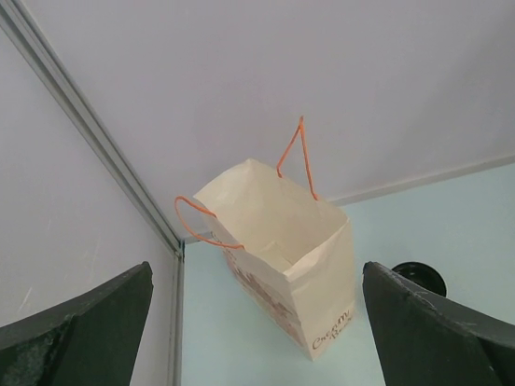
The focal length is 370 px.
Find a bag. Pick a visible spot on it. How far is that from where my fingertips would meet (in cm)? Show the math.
Where the fingertips would meet: pixel (255, 270), depth ≈ 14.9 cm
Bag: pixel (285, 240), depth ≈ 68.2 cm
Ahead = object depth − fingertip depth = 68.2 − 14.9 = 53.3 cm
Right of the fingertips ≈ 4.9 cm
Down from the fingertips ≈ 0.7 cm
Total distance = √(ahead² + right² + down²) = √(53.3² + 4.9² + 0.7²) = 53.5 cm
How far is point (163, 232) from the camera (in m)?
0.828
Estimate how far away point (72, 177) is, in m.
0.561
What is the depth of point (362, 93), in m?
0.645
